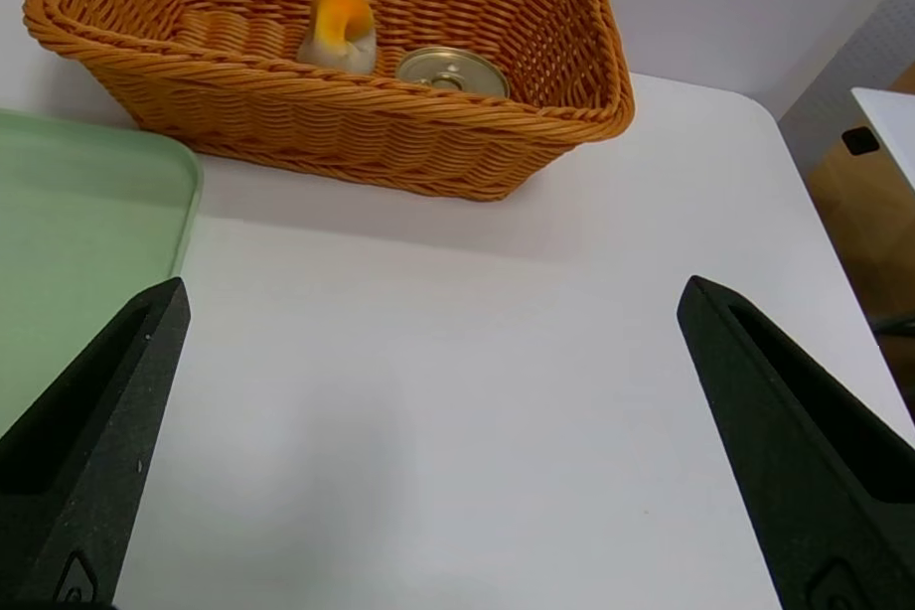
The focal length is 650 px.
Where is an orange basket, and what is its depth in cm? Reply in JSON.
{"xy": [351, 122], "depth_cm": 32.5}
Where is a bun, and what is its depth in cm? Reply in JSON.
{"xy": [342, 28], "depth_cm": 37.7}
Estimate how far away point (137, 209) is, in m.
0.343
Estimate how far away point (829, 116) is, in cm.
141.3
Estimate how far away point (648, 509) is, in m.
0.295
